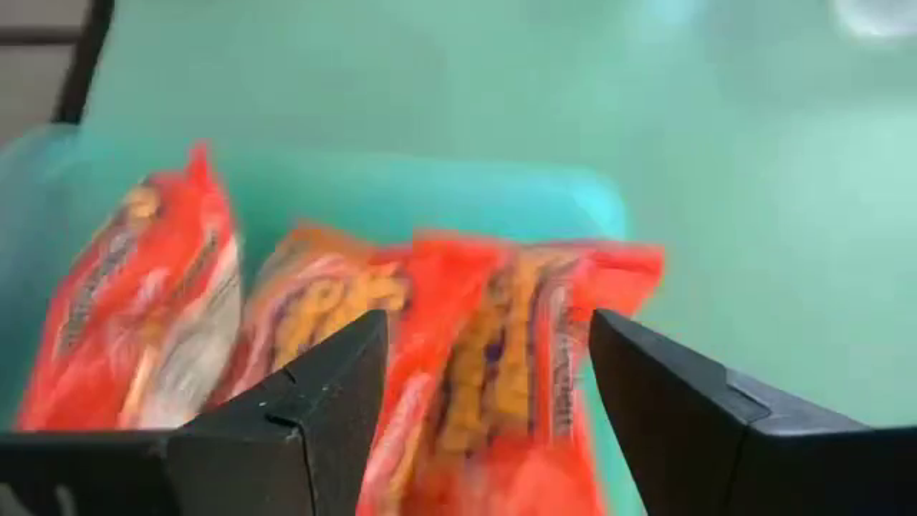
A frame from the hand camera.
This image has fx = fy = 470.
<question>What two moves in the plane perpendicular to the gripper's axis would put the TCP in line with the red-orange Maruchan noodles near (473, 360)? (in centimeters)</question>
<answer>0.5 to the left; 3.9 down</answer>
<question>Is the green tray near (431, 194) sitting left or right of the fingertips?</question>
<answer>left</answer>
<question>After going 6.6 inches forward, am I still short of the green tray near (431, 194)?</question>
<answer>No</answer>
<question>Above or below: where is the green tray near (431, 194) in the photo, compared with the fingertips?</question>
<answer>Above</answer>
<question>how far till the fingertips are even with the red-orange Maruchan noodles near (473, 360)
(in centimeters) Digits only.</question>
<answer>5.2</answer>
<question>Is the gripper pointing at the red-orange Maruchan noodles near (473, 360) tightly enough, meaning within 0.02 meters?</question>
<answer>No</answer>
